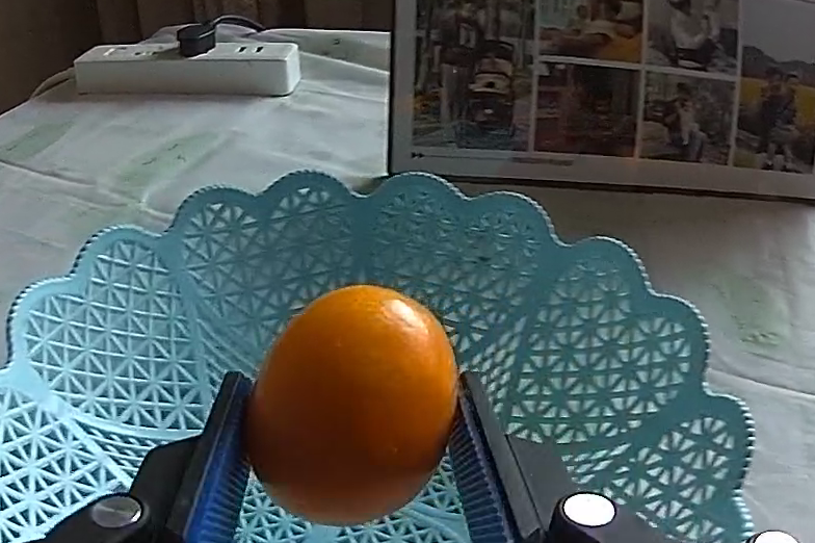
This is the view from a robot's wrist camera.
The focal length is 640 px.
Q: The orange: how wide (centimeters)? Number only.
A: 3.6
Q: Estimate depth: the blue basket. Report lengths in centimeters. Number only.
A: 19.8
